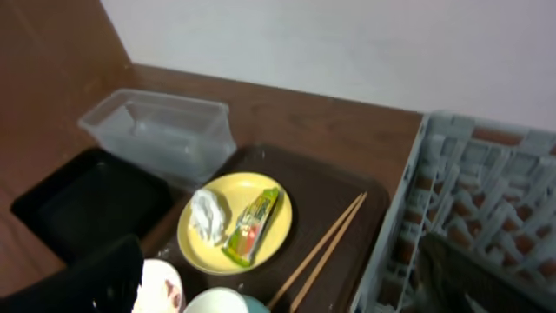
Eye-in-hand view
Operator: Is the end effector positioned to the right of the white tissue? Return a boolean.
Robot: True
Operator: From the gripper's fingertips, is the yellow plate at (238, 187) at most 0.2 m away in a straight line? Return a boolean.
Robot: False
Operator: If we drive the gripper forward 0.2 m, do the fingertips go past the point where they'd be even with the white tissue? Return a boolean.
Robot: False
